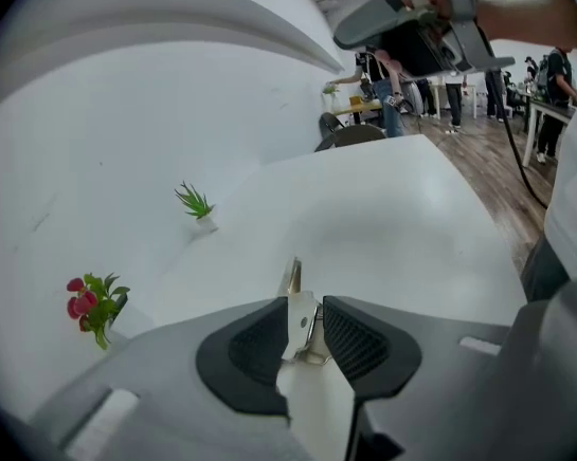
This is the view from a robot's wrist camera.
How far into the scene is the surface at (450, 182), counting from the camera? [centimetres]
Close to 18.8 cm.
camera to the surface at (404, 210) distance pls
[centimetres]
Depth: 19.9 cm.
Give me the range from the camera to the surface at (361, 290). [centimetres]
Somewhere near 15.9 cm.
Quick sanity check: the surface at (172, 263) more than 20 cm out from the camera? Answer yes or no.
yes
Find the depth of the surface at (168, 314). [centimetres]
I'd say 23.9 cm.
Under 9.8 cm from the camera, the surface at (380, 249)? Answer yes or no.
no
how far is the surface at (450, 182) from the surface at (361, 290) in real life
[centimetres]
~25.0 cm
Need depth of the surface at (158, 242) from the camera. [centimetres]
Looks like 34.0 cm.
